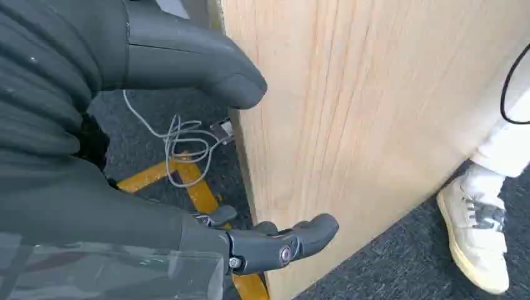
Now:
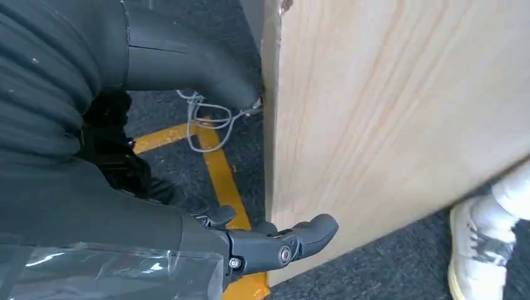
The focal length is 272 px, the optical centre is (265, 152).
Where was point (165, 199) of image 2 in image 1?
hidden
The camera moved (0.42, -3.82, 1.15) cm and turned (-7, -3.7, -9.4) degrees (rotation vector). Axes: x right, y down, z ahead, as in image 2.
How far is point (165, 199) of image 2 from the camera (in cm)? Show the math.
In image 1: hidden, so can't triangulate
Depth: about 44.7 cm
